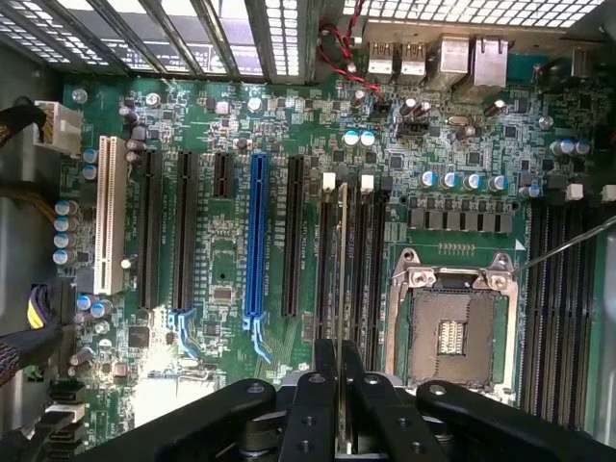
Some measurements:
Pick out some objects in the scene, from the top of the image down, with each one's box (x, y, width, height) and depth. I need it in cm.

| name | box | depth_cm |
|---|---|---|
| red wire | [318, 0, 64, 97] | 19.3 |
| green computer motherboard | [60, 55, 549, 392] | 21.5 |
| black cable bundle | [0, 322, 64, 65] | 15.1 |

